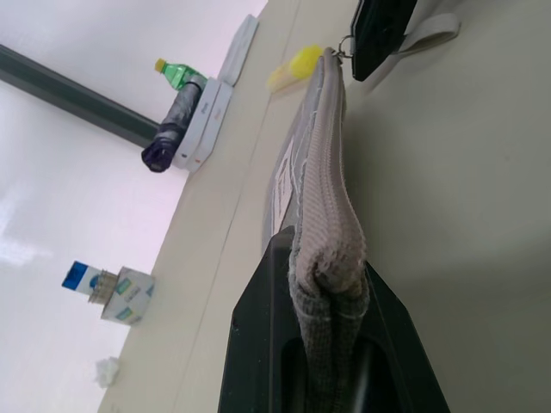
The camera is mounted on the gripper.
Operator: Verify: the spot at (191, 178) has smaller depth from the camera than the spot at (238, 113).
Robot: Nope
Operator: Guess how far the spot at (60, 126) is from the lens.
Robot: 30.7 inches
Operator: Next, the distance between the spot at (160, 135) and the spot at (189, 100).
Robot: 3.7 inches
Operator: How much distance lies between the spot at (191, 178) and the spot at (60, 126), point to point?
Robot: 14.6 inches
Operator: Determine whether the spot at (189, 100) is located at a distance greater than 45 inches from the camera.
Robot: Nope
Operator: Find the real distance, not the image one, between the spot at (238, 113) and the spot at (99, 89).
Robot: 19.7 inches
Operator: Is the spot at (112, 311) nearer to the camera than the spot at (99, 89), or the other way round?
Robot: The spot at (112, 311)
